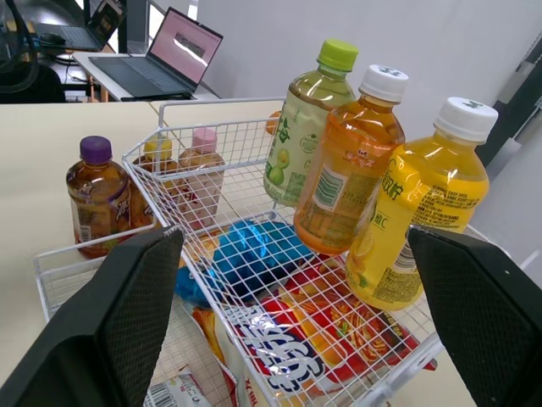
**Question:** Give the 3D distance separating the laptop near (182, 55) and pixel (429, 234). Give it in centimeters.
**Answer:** 120.2 cm.

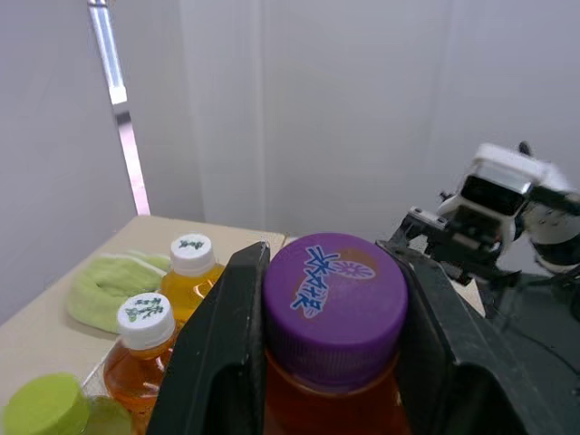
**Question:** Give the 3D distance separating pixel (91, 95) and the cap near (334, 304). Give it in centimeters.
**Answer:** 91.6 cm.

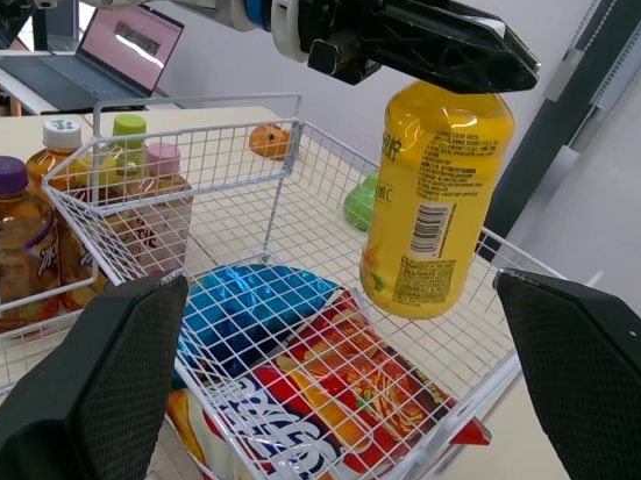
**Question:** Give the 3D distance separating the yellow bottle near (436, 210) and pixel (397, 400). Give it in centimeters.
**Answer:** 14.4 cm.

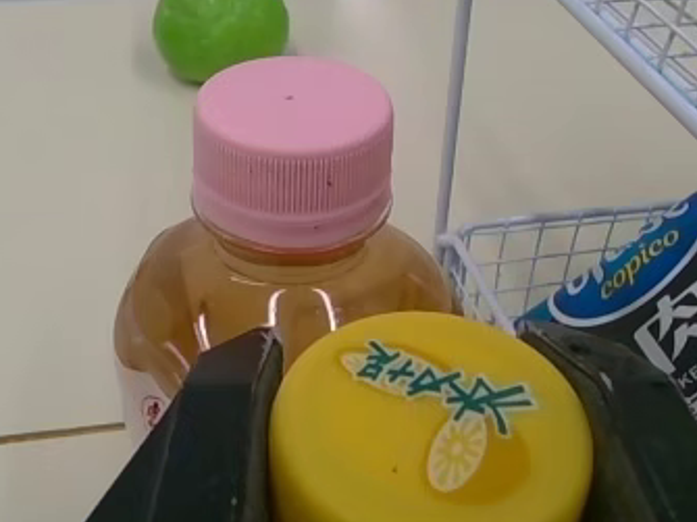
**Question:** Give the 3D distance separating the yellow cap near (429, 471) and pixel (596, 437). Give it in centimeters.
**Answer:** 1.8 cm.

